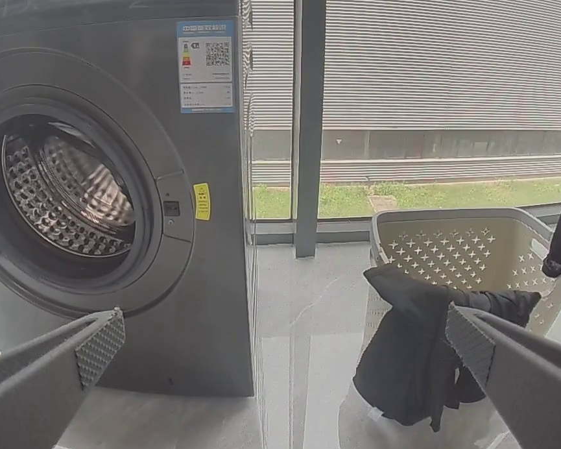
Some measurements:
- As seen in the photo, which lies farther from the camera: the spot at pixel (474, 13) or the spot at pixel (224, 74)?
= spot at pixel (474, 13)
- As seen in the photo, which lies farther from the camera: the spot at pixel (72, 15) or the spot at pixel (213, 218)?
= spot at pixel (213, 218)
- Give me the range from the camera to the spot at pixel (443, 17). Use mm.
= 855
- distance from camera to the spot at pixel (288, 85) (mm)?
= 964
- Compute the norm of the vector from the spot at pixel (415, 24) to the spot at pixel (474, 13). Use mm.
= 220
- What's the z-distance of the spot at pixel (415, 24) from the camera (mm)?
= 872
